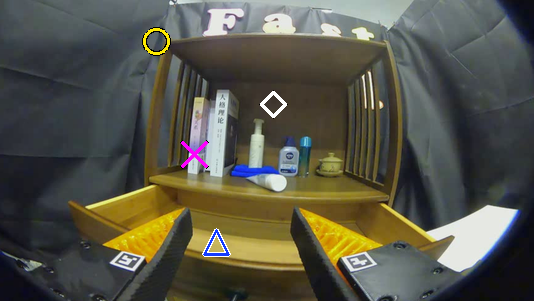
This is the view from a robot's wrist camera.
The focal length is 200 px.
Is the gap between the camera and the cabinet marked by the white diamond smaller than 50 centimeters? No
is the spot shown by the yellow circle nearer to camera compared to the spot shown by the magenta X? No
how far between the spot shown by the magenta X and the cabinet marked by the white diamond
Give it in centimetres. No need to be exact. 37 centimeters
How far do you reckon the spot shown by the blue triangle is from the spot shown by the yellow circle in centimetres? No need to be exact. 141 centimeters
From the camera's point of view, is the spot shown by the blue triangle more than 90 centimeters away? No
